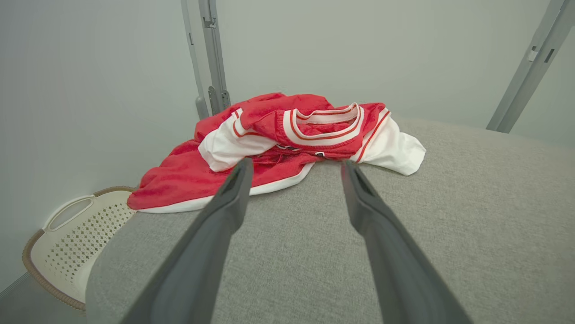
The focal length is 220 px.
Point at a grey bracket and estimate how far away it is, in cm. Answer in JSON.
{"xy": [220, 98], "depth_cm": 94.5}
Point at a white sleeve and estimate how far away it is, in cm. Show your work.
Pixel: (230, 143)
Edges: (209, 166), (252, 130)
Span in pixels = √((252 − 209)² + (166 − 130)²) = 56 px
Actual span ≈ 7.4 cm
Depth = focal length × actual span / span in pixels = 220 × 7.4 / 56 = 29.1 cm
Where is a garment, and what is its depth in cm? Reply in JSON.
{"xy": [282, 129], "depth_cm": 26.9}
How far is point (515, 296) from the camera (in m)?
0.172
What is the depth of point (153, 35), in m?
0.607
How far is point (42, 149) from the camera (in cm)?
43.4
